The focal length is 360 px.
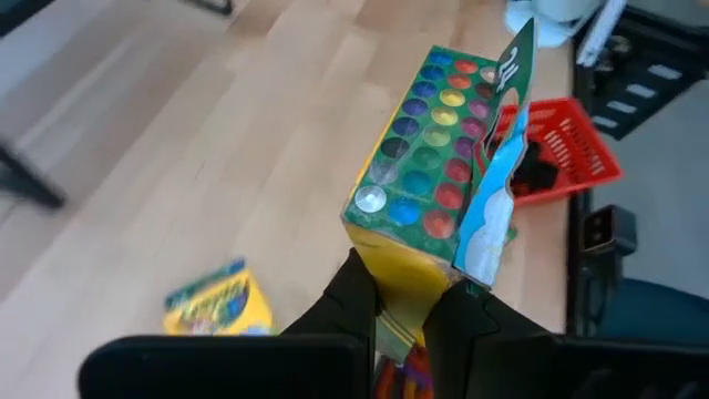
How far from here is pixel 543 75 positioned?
517 millimetres

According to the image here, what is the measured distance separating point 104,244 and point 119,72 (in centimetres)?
20.4

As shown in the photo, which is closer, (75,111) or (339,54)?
(75,111)

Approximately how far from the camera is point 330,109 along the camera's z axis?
420 millimetres

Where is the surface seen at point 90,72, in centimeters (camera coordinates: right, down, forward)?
(-29.4, -14.5, 39.0)

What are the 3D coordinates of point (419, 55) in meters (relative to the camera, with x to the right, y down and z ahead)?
(0.084, -0.203, 0.489)

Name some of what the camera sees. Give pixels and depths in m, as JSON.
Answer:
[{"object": "yellow-and-green crayon box", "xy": [438, 166], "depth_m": 0.089}]

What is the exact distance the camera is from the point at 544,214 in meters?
0.402

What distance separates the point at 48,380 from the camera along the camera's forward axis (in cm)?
26.6

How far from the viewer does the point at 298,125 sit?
0.402m

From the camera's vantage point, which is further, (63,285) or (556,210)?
(556,210)

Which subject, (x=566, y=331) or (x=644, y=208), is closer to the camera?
(x=566, y=331)

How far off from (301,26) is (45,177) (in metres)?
0.337

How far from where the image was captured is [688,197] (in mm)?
1353

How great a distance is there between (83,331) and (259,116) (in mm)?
255

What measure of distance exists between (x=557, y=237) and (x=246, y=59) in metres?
0.416

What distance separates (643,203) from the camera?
4.276ft

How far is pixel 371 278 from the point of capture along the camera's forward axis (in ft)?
0.280
